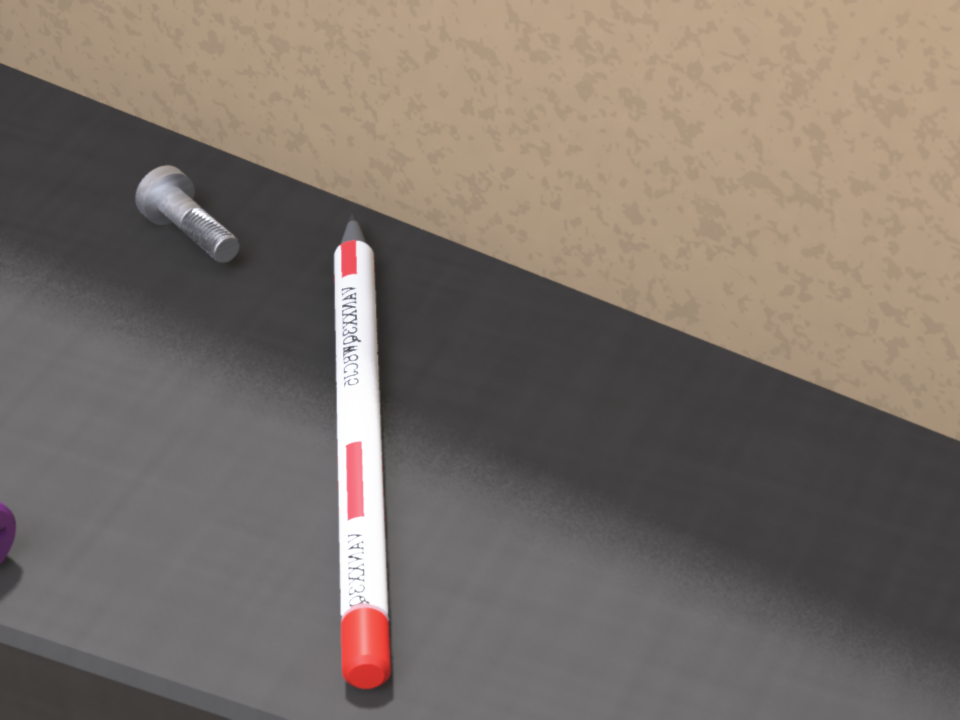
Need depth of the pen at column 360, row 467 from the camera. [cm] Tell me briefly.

The pen at column 360, row 467 sits about 42.0 cm away.

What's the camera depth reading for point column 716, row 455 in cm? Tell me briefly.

Roughly 43.3 cm from the viewpoint.

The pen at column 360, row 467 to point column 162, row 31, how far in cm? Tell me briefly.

The distance is about 12.4 cm.

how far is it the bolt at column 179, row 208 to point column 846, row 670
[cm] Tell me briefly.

16.5 cm or so.

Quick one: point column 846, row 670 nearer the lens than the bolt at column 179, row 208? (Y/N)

Y

